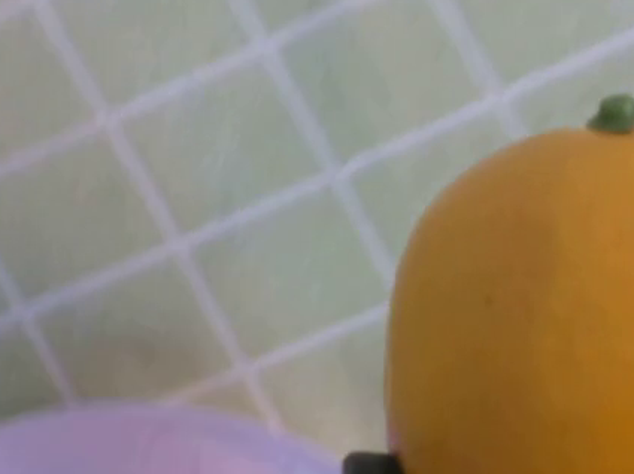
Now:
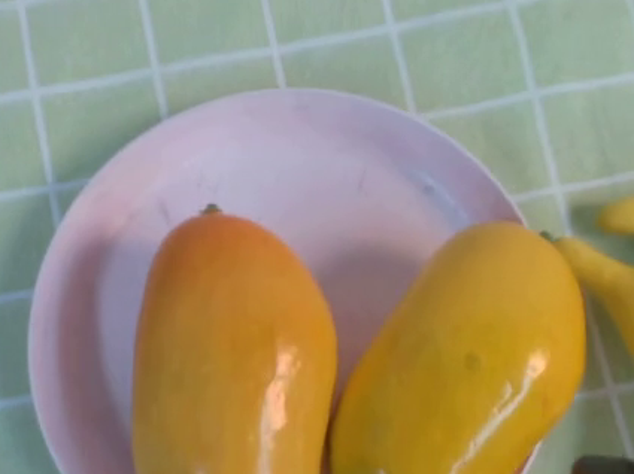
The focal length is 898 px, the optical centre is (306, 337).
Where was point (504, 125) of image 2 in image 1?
[359, 351]
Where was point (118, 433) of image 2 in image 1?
out of view
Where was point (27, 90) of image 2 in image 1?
out of view
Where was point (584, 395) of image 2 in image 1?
out of view
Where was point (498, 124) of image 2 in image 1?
[350, 351]
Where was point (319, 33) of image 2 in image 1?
[68, 267]
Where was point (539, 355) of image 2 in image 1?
out of view
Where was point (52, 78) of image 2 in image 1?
out of view
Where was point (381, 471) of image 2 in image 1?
out of view
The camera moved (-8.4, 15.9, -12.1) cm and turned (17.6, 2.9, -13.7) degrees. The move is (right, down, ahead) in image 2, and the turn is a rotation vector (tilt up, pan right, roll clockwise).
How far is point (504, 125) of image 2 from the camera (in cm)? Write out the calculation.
Match in image 1: (359, 351)
Lens distortion: small
Corrected for the turn = (359, 351) rotated by (-17.6, -2.9, 13.7) degrees = (276, 642)
Shift in y = 642 − 125 = 517 px
Pixels from centre = 642 − 337 = 305 px
Depth = (focal length × move down − pixels from centre × move ahead) / shift = (898 × 15.9 − 305 × (-12.1)) / 517 = (14278.2 − (-3690.5)) / 517 = 17968.7 / 517 = 34.8 cm
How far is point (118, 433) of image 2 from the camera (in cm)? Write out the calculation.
Match in image 1: out of view, so can't triangulate
Depth ≈ 32.4 cm
